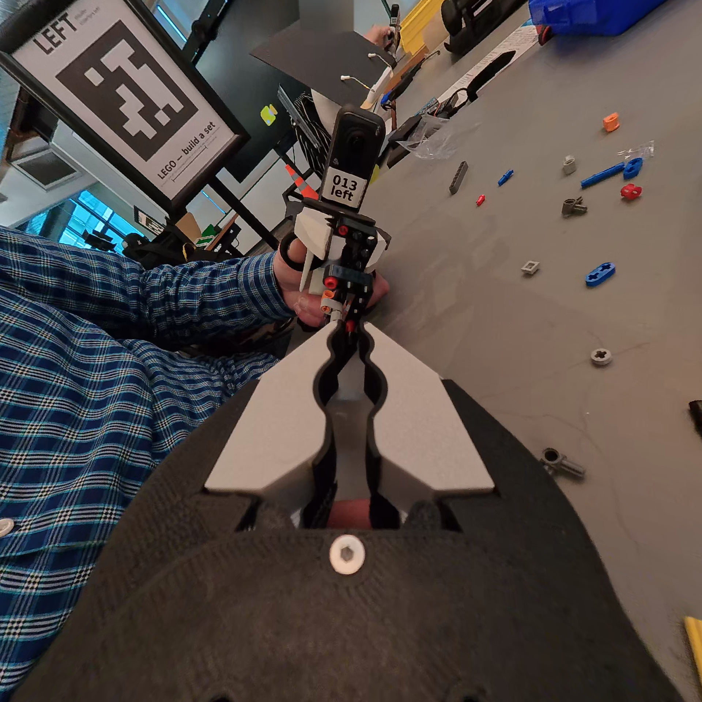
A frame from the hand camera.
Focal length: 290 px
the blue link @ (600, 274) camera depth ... 17 cm
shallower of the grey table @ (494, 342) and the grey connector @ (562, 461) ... the grey connector
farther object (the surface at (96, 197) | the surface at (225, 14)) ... the surface at (96, 197)
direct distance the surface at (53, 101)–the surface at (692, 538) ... 87 cm
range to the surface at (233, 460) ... 7 cm
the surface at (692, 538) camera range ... 10 cm
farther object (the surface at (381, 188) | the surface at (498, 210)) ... the surface at (381, 188)
